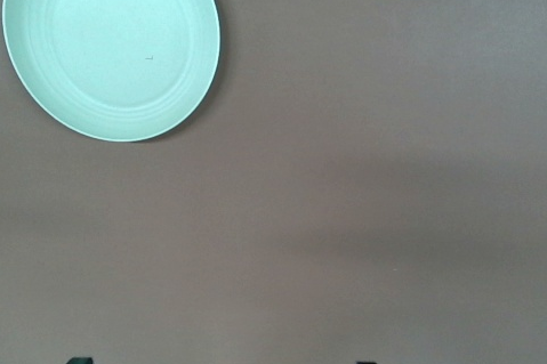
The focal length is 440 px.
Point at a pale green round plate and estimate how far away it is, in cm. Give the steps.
Pixel: (111, 21)
Endpoints: (5, 37), (219, 37)
Size in pixels = 219 - 5 = 214 px
Real size ≈ 22.6 cm
Distance = focal length · real size / size in pixels = 440 · 22.6 / 214 = 46.5 cm
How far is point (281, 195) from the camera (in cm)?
55.6
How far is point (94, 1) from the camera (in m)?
0.471
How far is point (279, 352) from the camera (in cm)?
63.8
